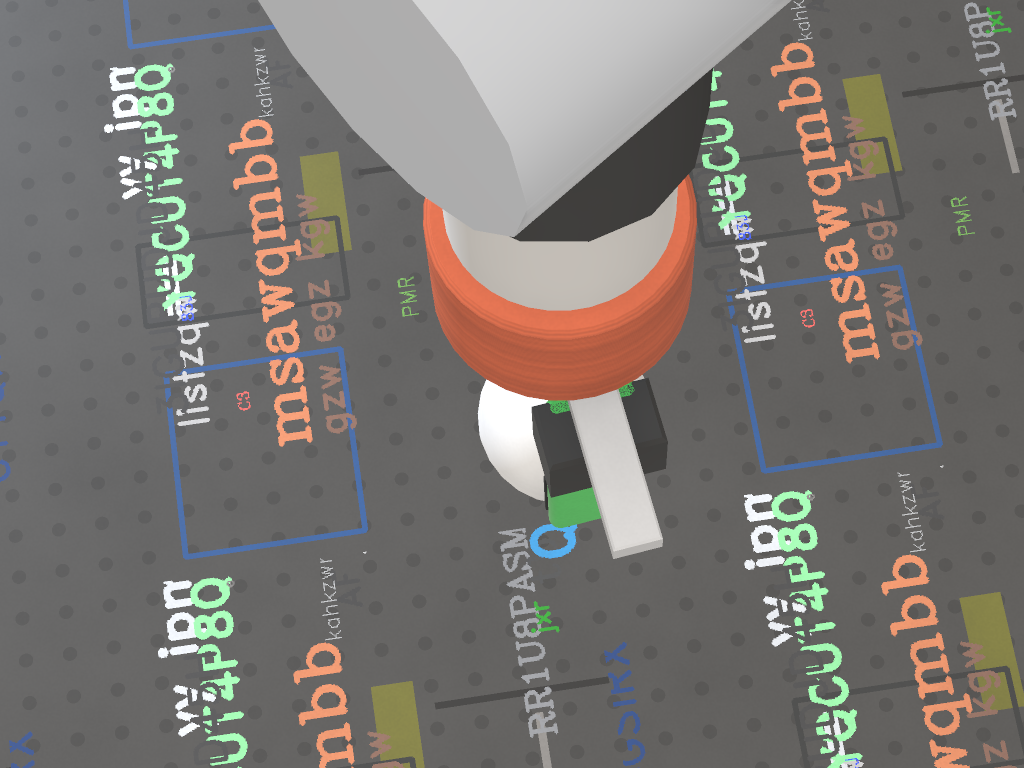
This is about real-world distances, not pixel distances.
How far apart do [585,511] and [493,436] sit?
30 mm

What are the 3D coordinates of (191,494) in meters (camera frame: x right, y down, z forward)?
(-0.096, 0.033, 0.763)

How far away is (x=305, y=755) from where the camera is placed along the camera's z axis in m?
0.733

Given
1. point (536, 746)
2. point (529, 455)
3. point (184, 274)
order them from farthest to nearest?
point (184, 274) → point (536, 746) → point (529, 455)

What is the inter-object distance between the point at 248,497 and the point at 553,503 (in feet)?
0.556

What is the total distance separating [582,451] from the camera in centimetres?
56.3

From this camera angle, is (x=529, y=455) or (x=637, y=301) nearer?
(x=637, y=301)

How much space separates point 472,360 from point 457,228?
0.164 ft

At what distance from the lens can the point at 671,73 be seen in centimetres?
41.8

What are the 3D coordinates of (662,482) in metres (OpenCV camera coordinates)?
(0.045, 0.029, 0.762)

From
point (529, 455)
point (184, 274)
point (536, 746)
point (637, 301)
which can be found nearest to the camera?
point (637, 301)

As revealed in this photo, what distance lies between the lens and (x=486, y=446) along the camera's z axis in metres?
0.641

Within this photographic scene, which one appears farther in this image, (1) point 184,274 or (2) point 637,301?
(1) point 184,274

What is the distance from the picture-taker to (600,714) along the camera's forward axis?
73.6 cm

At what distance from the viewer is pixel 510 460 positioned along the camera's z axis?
2.078ft

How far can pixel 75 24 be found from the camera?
82.4cm

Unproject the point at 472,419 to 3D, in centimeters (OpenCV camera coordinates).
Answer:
(-1.2, 1.1, 77.1)

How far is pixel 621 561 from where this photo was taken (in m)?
0.753

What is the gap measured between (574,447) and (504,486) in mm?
199

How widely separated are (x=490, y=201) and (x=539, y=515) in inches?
13.41

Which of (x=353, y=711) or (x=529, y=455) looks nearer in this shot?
(x=529, y=455)

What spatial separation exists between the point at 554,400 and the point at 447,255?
1.78 inches

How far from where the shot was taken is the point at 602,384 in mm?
556
